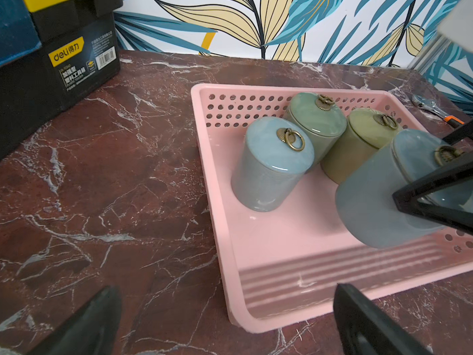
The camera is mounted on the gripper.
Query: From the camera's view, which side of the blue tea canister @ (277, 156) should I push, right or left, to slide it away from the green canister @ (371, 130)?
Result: right
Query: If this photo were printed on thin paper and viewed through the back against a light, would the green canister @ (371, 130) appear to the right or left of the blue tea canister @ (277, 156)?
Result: left
